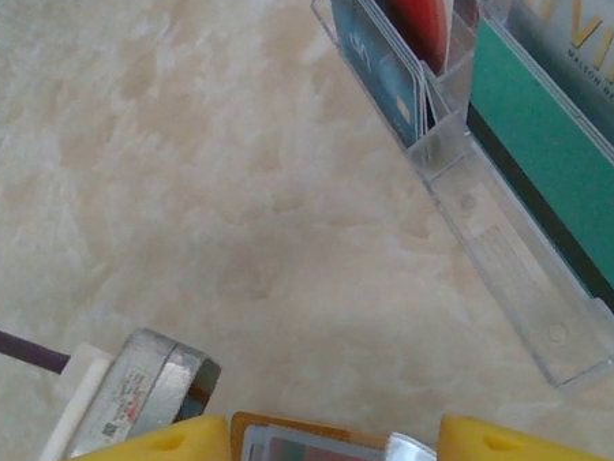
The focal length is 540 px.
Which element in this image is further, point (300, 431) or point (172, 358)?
point (300, 431)

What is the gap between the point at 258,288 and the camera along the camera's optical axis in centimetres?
26.8

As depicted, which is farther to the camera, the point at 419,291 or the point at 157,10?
the point at 157,10

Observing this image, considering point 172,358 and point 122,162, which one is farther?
point 122,162

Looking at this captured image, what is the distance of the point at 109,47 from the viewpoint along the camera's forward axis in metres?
0.413

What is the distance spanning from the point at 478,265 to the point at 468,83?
7.0 centimetres

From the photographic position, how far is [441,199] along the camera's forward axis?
0.726 ft

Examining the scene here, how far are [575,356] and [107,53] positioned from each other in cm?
38.2

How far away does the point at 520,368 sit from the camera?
0.187m

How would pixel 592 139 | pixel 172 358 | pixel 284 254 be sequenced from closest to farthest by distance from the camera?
pixel 592 139 → pixel 172 358 → pixel 284 254

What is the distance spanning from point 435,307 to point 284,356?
0.253 feet

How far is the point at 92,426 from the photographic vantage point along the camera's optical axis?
15.3cm

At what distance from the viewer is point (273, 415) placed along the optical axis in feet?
0.800

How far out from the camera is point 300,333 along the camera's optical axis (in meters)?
0.247

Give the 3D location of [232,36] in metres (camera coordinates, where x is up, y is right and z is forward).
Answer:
(0.118, -0.045, 0.331)

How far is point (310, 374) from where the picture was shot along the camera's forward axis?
0.781 feet

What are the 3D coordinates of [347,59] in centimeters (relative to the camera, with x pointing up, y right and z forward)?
(8.5, 2.0, 26.6)

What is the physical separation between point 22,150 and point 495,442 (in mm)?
470

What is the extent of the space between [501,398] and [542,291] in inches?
1.63

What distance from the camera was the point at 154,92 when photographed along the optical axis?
1.192 feet

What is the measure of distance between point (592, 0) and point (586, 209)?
5.1 centimetres

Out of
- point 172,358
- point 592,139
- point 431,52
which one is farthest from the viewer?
point 431,52

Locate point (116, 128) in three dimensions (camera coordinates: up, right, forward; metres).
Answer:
(0.071, -0.132, 0.380)
